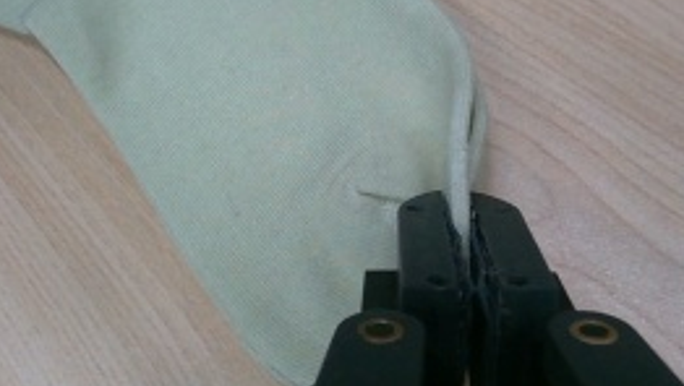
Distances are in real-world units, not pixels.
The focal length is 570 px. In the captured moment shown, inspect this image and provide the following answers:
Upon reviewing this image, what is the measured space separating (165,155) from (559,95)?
3.40 inches

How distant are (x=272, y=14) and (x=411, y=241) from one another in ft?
0.234

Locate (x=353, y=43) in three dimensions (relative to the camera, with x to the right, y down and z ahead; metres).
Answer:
(0.003, -0.031, 0.119)

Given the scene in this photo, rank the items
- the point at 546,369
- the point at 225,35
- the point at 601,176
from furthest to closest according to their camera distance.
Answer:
the point at 225,35
the point at 601,176
the point at 546,369

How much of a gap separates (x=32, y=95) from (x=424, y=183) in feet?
0.376

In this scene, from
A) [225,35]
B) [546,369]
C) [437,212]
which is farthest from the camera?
[225,35]

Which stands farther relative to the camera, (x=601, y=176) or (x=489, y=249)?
(x=601, y=176)

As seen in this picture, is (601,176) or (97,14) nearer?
(601,176)

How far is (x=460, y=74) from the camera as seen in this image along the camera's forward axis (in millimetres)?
104

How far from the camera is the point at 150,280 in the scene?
0.438 feet

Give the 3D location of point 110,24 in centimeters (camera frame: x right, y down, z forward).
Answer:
(-5.6, -4.1, 14.7)

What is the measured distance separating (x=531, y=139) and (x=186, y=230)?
7.5 centimetres

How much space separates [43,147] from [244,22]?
0.064 meters

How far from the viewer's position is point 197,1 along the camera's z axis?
0.139 metres

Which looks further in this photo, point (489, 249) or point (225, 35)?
point (225, 35)

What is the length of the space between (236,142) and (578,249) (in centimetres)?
7.3

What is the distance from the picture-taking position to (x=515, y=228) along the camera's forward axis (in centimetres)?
8.4

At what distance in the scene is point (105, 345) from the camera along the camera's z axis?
0.132 m

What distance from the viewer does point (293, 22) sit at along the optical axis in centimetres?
12.7

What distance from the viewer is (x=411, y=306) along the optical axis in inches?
2.88

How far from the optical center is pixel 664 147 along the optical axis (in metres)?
0.110

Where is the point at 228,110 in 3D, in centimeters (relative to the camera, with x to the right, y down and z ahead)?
(-2.4, -1.7, 12.5)

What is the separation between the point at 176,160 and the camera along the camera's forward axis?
12.5 cm
